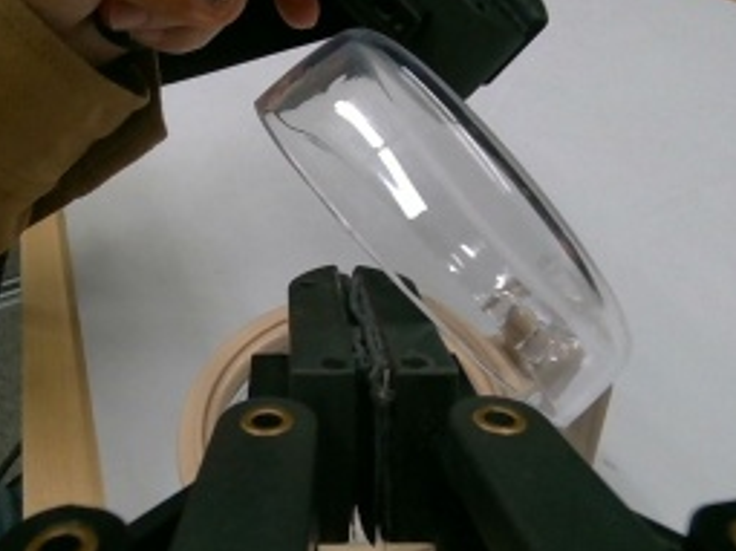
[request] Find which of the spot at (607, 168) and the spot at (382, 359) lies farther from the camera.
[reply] the spot at (607, 168)
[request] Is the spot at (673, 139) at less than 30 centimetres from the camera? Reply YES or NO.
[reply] NO
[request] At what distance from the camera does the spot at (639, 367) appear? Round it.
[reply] about 26 centimetres
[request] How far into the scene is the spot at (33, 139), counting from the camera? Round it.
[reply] about 21 centimetres
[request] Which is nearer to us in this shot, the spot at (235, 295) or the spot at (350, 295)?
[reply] the spot at (350, 295)
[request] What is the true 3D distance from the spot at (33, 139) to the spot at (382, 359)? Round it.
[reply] about 19 centimetres
